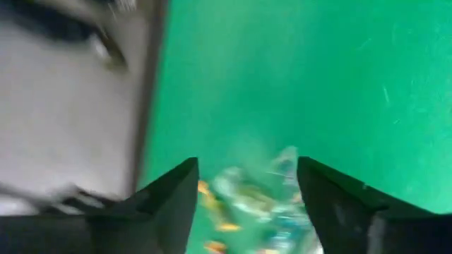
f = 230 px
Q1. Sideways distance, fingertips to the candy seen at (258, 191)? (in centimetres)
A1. 2.1 cm right.

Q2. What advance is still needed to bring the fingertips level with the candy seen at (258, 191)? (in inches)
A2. That'd be 4.8 in.

